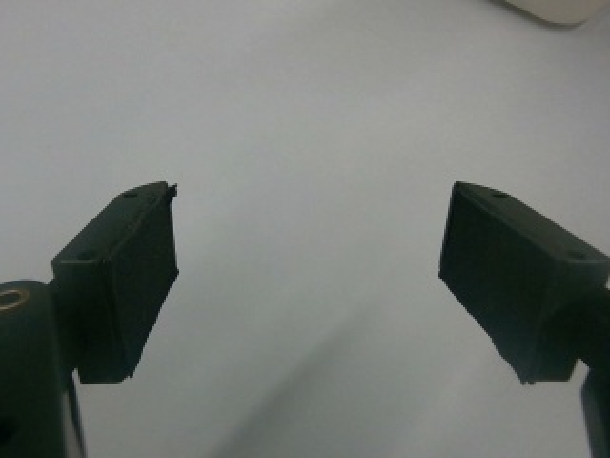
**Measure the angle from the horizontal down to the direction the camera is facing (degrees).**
57

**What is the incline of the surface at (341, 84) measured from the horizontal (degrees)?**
0

